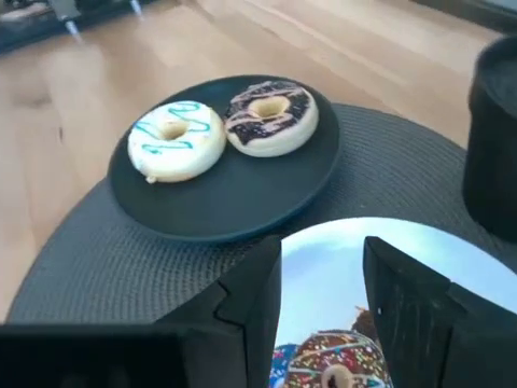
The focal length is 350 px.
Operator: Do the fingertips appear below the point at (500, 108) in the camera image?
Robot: Yes.
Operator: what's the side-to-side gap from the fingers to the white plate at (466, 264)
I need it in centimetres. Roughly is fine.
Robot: right: 9
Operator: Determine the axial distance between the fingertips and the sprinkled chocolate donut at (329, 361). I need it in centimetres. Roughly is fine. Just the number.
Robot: 3
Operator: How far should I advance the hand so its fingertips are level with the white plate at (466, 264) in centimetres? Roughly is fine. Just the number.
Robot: 9
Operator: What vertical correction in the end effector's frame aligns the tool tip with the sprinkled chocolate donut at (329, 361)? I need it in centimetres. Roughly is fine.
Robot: down: 7
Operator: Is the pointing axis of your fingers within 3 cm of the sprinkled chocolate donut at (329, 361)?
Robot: No.
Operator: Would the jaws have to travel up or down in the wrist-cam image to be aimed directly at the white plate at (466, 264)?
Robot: down
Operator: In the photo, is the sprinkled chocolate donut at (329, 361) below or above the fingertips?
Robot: Below.
